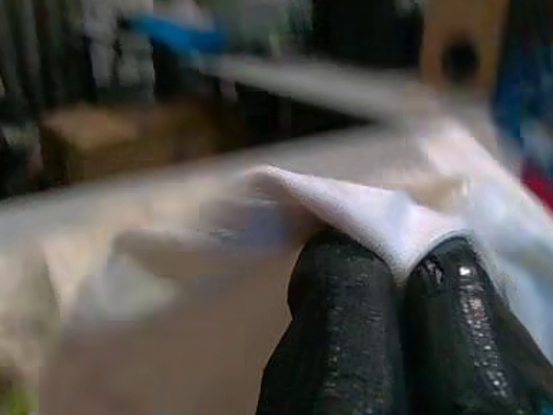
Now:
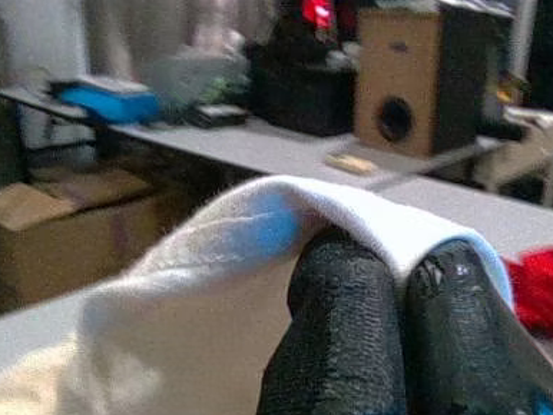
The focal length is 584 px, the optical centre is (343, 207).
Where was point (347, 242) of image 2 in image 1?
on the gripper
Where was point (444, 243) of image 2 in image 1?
on the gripper
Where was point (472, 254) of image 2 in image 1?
on the gripper
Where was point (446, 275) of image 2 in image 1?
on the gripper
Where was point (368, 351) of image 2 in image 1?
on the gripper
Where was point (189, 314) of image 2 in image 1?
moved
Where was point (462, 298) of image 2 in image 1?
on the gripper
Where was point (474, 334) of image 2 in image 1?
on the gripper
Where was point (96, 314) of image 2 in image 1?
on the gripper
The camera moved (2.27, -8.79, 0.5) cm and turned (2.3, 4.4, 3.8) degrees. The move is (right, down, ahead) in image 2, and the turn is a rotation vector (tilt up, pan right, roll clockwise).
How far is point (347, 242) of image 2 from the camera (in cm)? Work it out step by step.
Same point in image 1: it moves with the camera, so can't triangulate
Depth by eye: about 8.4 cm
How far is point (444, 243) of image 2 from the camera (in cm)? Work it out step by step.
Same point in image 1: it moves with the camera, so can't triangulate
Depth by eye: about 8.2 cm
